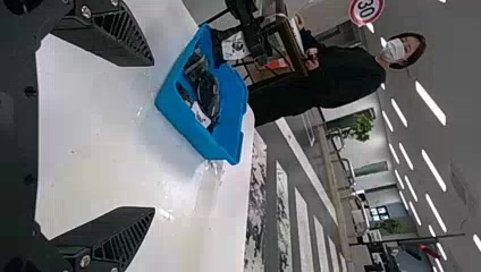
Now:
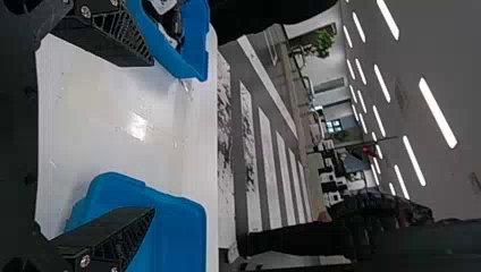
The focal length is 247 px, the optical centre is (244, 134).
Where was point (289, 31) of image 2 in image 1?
[327, 114]
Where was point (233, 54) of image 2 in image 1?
[270, 135]
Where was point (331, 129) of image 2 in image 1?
[377, 217]
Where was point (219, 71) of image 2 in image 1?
[255, 150]
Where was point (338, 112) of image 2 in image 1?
[383, 198]
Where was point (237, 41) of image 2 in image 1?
[275, 122]
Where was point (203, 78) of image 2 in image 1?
[235, 161]
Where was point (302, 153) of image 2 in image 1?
[343, 244]
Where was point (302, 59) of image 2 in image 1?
[340, 141]
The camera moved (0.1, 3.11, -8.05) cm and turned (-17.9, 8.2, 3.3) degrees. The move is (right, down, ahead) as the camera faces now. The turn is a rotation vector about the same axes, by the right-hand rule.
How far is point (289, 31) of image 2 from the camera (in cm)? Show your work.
Match in image 1: (327, 114)
Lens distortion: small
Without the rotation = (327, 114) rotated by (17.9, -8.2, -3.3) degrees = (290, 30)
Disparity in x = 290 - 289 = 1 px, too small to triangulate
Estimated depth ≈ 831.6 cm
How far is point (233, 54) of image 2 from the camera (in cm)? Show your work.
Match in image 1: (270, 135)
Lens distortion: small
Without the rotation = (270, 135) rotated by (17.9, -8.2, -3.3) degrees = (232, 55)
Disparity in x = 232 - 233 = -1 px, too small to triangulate
Estimated depth ≈ 353.0 cm
